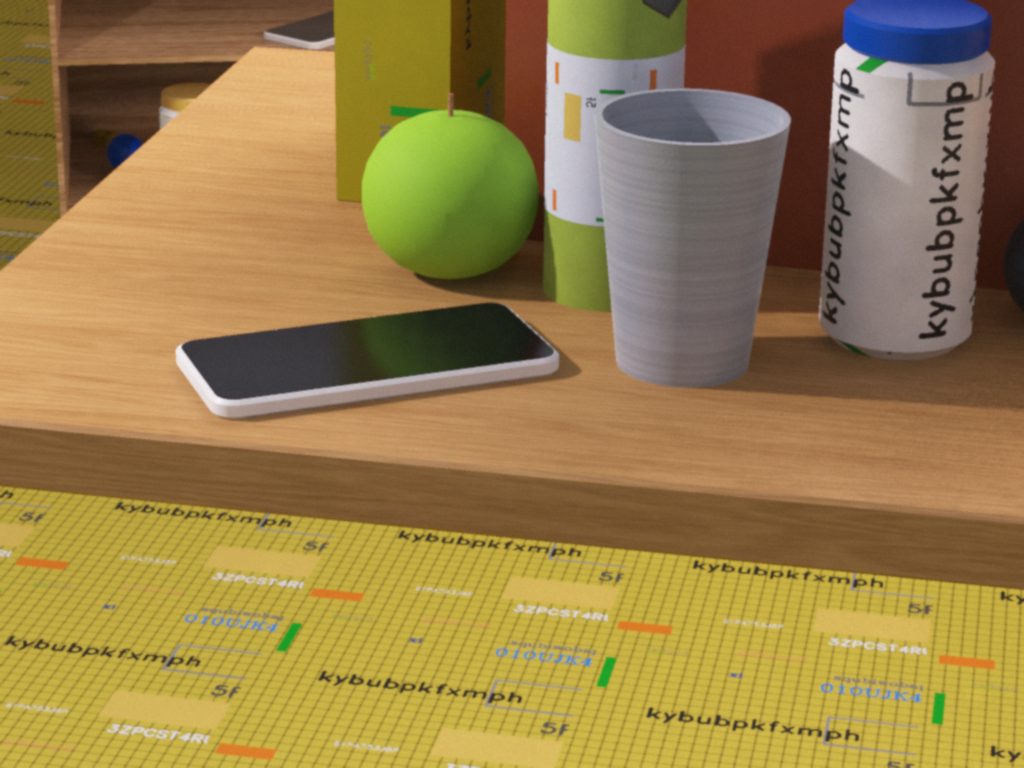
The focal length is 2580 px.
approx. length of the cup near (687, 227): 0.126 meters
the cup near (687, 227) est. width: 0.067 meters
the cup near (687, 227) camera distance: 1.030 meters
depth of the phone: 1.066 meters
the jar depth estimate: 1.059 meters
